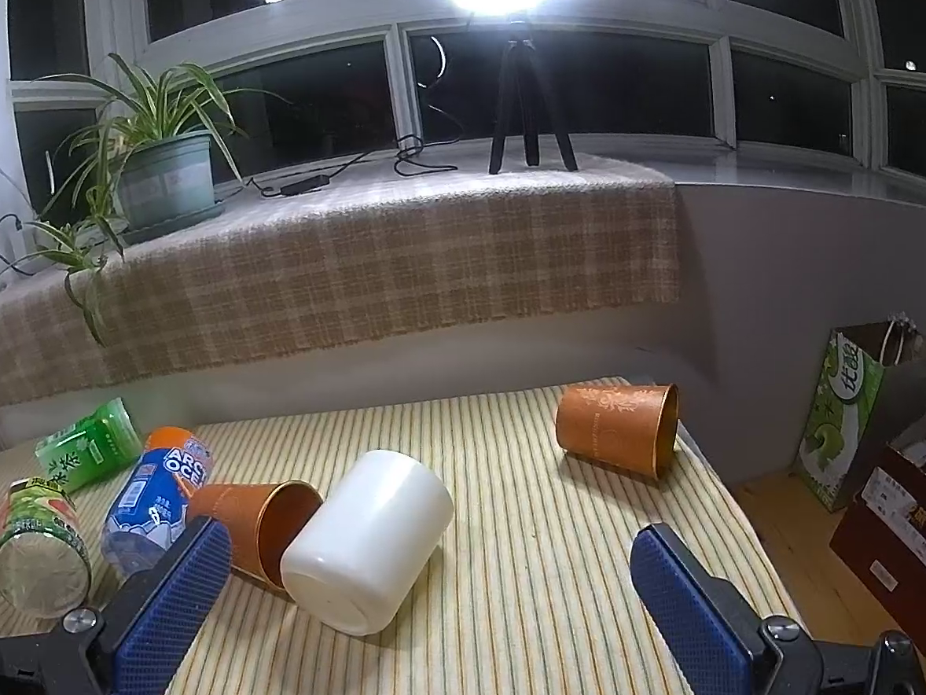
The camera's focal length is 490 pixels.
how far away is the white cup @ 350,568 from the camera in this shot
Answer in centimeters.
approx. 23.1 centimeters
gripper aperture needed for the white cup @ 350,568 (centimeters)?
approx. 6.7 centimeters
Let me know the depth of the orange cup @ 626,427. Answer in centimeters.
approx. 32.2 centimeters
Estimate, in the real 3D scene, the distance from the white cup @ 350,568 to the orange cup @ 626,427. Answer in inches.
approx. 8.3 inches
